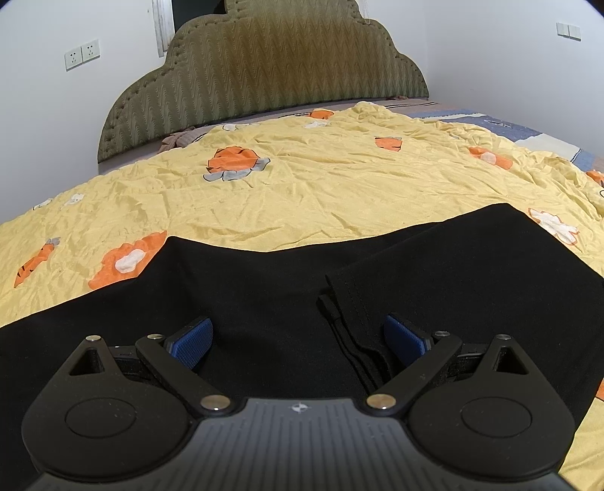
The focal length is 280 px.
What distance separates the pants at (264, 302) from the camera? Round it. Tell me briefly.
Looking through the camera, the pants at (264, 302) is about 16 centimeters away.
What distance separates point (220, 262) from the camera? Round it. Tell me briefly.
Looking through the camera, point (220, 262) is about 18 centimeters away.
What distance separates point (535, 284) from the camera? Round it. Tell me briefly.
Looking through the camera, point (535, 284) is about 14 centimeters away.
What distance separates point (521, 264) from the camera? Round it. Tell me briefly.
Looking through the camera, point (521, 264) is about 16 centimeters away.
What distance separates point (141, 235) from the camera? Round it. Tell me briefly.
Looking through the camera, point (141, 235) is about 26 centimeters away.
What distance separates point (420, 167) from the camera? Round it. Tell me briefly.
Looking through the camera, point (420, 167) is about 34 centimeters away.
